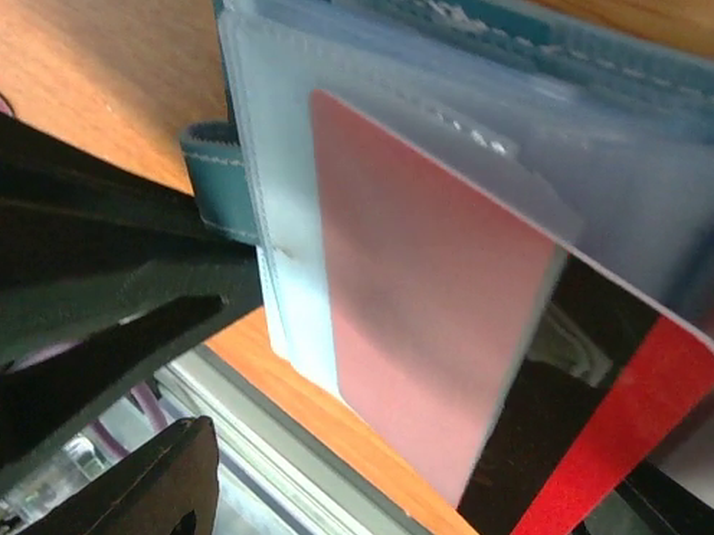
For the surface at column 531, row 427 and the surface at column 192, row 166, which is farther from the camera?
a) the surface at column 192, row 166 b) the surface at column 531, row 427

a

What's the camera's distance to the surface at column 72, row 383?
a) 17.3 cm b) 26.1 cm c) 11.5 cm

c

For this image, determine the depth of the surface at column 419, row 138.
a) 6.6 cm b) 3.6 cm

a

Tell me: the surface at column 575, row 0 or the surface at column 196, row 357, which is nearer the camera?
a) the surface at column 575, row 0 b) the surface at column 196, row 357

a

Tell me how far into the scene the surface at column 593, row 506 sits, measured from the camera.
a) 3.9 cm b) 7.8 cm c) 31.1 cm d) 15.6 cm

b

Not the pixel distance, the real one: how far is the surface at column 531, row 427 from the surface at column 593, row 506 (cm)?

1.4 cm

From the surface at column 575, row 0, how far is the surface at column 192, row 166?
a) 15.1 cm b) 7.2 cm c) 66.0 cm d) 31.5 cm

b

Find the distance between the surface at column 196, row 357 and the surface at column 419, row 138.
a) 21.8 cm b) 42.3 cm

a

